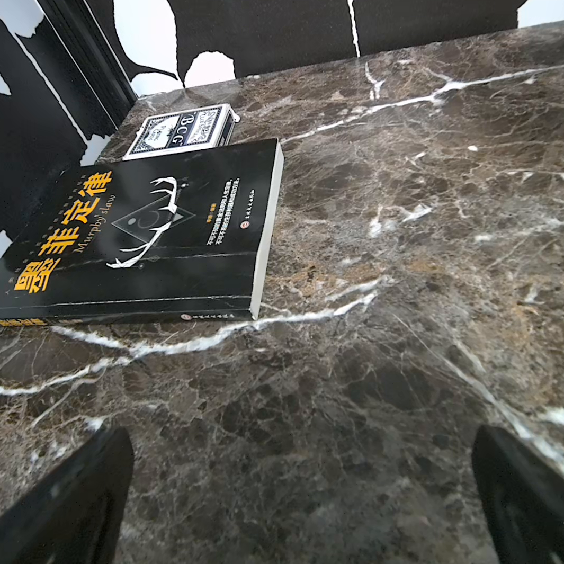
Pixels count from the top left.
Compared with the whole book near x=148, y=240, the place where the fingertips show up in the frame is lower.
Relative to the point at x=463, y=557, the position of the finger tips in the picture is higher.
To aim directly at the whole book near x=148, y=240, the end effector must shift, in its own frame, down.
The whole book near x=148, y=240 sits 192 mm from the gripper's fingertips.
